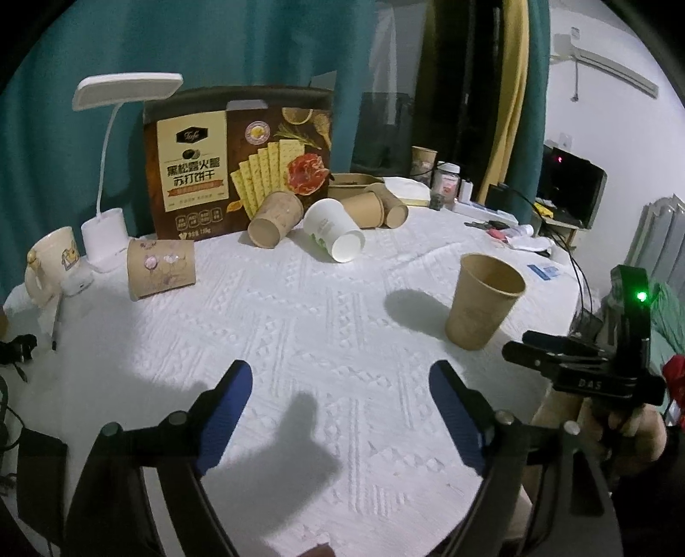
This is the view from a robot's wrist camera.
Q1. How far away does the surface at 384,394 sit from the point where this was shot (mm)? Format: JSON
A1. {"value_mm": 206}

Q2. From the camera's point of view, is the surface at 183,426 more than 150 millimeters away? Format: JSON
A2. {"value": false}

Q3. Tell me if the surface at 175,201 is beyond 700 millimeters from the camera. Format: JSON
A3. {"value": false}

Q4. Depth ordering question: the surface at 409,487 in front of the surface at 534,355 relative to the camera? Format: JSON
A4. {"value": true}

Q5. Please tell me the depth of the surface at 342,339 as seen from the camera. Measure in mm. Format: JSON
A5. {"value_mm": 254}

Q6. Give me the range from the camera to the surface at 141,332. Measure in mm. Format: JSON
A6. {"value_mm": 223}

